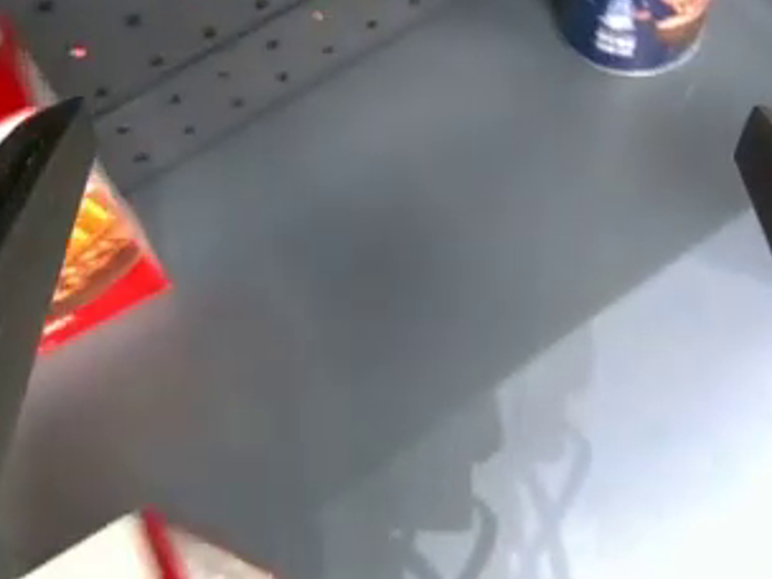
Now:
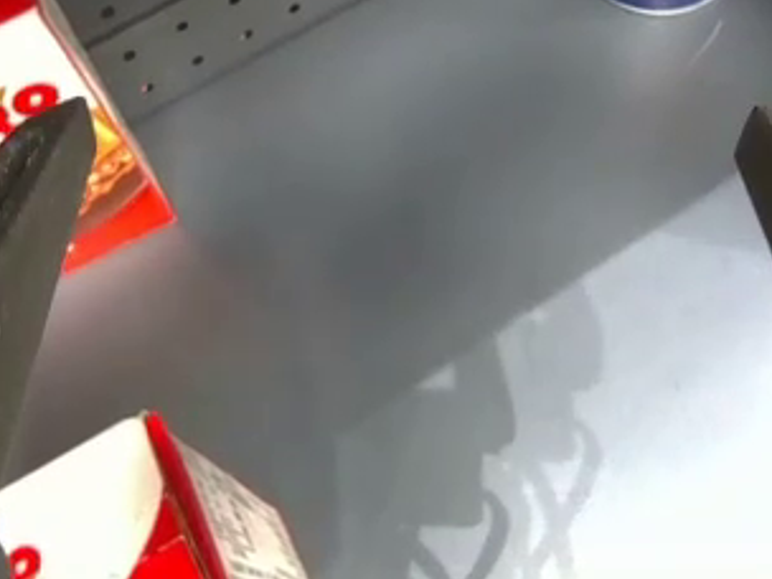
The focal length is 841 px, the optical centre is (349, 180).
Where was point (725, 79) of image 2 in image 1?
[700, 139]
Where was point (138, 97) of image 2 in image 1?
[131, 167]
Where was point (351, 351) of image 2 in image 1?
[342, 416]
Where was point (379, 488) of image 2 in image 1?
[371, 553]
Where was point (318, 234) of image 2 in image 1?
[309, 300]
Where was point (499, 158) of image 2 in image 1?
[482, 221]
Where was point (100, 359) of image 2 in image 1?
[99, 428]
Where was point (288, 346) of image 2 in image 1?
[281, 412]
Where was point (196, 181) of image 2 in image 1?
[190, 248]
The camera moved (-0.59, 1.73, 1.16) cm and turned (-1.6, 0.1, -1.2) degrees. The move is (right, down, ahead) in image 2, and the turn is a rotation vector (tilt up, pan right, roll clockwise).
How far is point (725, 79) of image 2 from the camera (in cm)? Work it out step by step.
Match in image 1: (700, 139)
Lens distortion: small
With the camera's turn undone = (700, 139) rotated by (1.6, -0.1, 1.2) degrees = (700, 123)
Shift in y = 123 - 79 = 44 px
Pixels from centre = 123 - 180 = -57 px
Depth = (focal length * move down - pixels from centre * move ahead) / shift = (841 * 1.73 - (-57) * 1.16) / 44 = (1454.93 - (-66.12)) / 44 = 1521.05 / 44 = 34.6 cm
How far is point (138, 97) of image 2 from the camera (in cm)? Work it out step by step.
Match in image 1: (131, 167)
Lens distortion: small
With the camera's turn undone = (131, 167) rotated by (1.6, -0.1, 1.2) degrees = (130, 139)
Shift in y = 139 - 97 = 42 px
Pixels from centre = 139 - 180 = -41 px
Depth = (focal length * move down - pixels from centre * move ahead) / shift = (841 * 1.73 - (-41) * 1.16) / 42 = (1454.93 - (-47.56)) / 42 = 1502.49 / 42 = 35.8 cm
